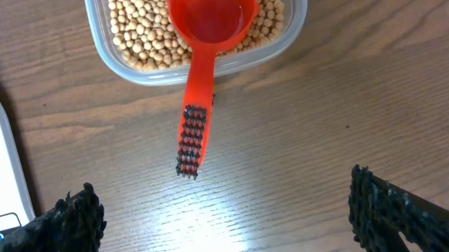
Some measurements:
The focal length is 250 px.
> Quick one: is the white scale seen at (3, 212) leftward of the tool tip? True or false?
true
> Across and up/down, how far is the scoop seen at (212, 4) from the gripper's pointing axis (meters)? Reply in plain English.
The sideways and vertical offset from the gripper's axis to the scoop seen at (212, 4) is 0.004 meters to the left and 0.066 meters up.
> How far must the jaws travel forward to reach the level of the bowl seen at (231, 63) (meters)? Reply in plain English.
Looking down the gripper's axis, the fingertips are behind the bowl seen at (231, 63) by 0.112 meters.
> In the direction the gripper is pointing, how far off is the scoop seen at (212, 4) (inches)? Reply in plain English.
The fingertips would come level with the scoop seen at (212, 4) after a forward move of 6.0 inches.
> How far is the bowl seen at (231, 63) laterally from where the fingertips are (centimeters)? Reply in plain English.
Taken left-right from the claw, the bowl seen at (231, 63) is located 1.1 centimeters to the right.
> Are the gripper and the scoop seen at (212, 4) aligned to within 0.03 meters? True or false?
false
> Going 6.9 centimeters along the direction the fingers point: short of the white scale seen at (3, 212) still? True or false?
true
